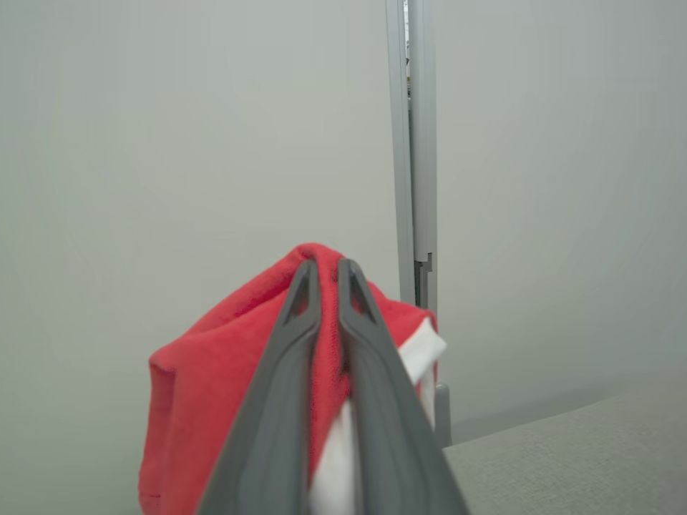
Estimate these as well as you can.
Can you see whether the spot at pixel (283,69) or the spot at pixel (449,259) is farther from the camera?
The spot at pixel (449,259).
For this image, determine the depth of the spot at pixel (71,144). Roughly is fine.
Roughly 432 mm.
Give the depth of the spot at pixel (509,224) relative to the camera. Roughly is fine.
Roughly 620 mm.
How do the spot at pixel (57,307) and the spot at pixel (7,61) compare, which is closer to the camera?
The spot at pixel (7,61).
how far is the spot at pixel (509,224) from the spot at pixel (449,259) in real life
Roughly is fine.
Roughly 126 mm.
